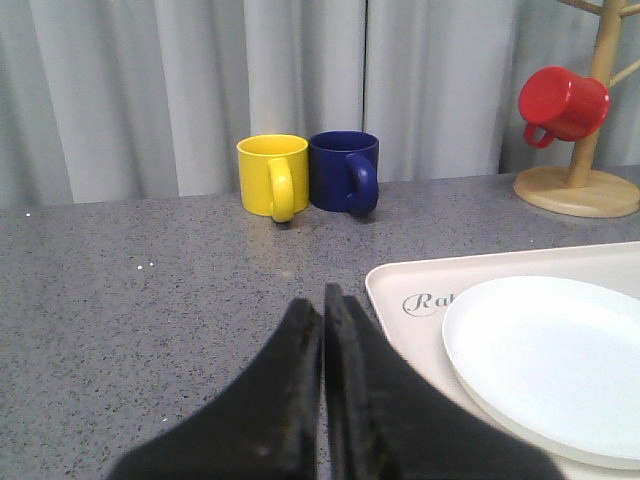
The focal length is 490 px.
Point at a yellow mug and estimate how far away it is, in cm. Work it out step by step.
Pixel: (272, 160)
Edge pixels: (240, 179), (308, 177)
Apparent span = sqrt((308 - 240)**2 + (179 - 177)**2) = 68 px
True span ~ 8.4 cm
Depth = focal length * true span / apparent span = 490 * 8.4 / 68 = 60.5 cm
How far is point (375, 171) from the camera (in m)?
0.570
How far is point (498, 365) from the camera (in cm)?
36.2
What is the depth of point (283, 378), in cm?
8.1
